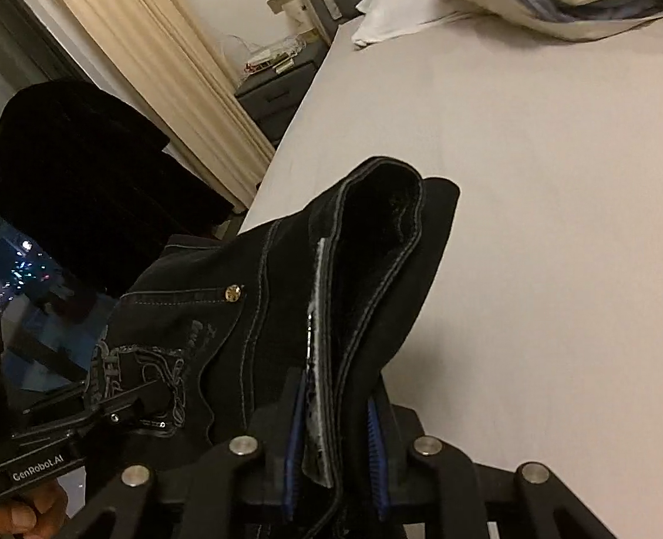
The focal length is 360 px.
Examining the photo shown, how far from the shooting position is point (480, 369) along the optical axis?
0.308 m

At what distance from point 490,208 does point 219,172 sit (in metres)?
1.613

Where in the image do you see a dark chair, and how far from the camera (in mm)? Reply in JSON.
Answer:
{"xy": [85, 188], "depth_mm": 901}

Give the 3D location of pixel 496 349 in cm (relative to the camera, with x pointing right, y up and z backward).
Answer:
(15.6, -7.5, -31.2)

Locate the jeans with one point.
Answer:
(361,287)

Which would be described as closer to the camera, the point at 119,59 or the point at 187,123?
the point at 119,59

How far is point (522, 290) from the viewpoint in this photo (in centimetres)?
33.7

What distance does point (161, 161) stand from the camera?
3.879 ft

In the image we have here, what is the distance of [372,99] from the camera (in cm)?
76.8

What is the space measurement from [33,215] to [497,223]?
120.0 cm

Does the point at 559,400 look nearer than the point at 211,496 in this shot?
No

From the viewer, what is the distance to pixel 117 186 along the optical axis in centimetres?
97.5

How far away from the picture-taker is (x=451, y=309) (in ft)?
1.176

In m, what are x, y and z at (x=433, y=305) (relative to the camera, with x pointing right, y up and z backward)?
(0.107, -0.038, -0.371)

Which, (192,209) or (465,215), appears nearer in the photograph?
(465,215)

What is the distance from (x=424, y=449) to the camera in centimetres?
7.7

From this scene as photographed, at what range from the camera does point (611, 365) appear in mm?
244

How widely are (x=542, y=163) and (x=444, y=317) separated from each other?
0.266m

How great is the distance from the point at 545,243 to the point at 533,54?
527mm
